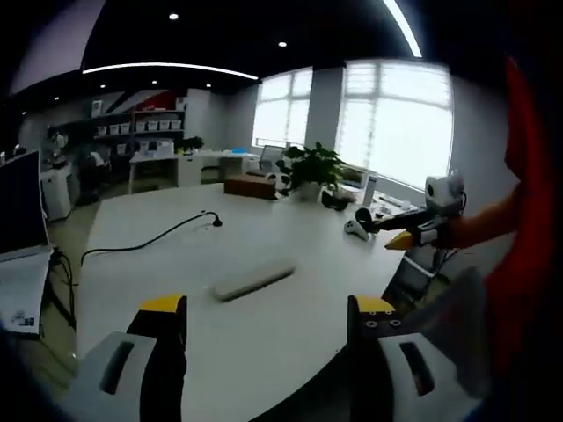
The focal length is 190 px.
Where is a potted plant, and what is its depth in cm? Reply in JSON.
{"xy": [315, 167], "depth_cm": 108.4}
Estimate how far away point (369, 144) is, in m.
2.373
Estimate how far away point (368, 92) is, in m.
2.159
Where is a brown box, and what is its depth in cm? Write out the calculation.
Location: (255, 186)
Endpoints: (224, 182), (275, 189)
Apparent size = √((275 - 224)² + (189 - 182)²) = 51 px
Real size ≈ 30.4 cm
Distance from the camera = focal length × real size / apparent size = 190 × 30.4 / 51 = 113.3 cm
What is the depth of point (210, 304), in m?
0.360
